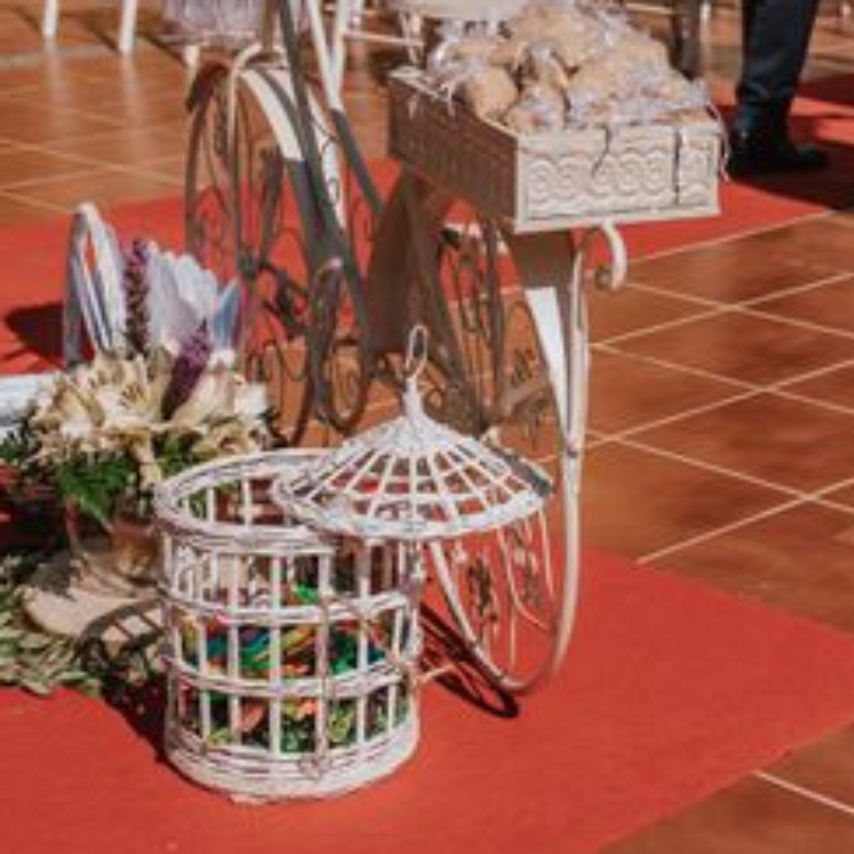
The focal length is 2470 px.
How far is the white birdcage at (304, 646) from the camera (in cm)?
277.1
